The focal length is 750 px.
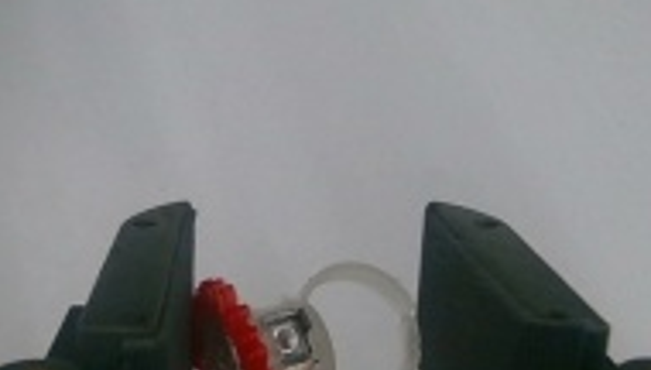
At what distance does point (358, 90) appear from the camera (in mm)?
213

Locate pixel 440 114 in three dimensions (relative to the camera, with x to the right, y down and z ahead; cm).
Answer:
(3.1, -1.9, 21.3)

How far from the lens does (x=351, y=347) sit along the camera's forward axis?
0.565 feet

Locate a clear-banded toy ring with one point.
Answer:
(282, 361)

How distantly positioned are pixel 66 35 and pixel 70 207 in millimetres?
58

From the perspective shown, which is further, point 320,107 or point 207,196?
point 320,107

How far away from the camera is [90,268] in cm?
17.3

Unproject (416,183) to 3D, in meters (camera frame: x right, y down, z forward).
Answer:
(0.023, 0.000, 0.199)

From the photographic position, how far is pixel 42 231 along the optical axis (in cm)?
17.6

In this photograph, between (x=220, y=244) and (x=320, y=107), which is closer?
(x=220, y=244)

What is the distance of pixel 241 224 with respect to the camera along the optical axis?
0.185m

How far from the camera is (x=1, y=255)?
6.74 inches

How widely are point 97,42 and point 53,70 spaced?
0.052ft

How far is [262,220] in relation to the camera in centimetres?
18.6

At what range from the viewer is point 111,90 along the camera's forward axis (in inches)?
7.95

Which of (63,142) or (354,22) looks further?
(354,22)

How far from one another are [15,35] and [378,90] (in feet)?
0.346
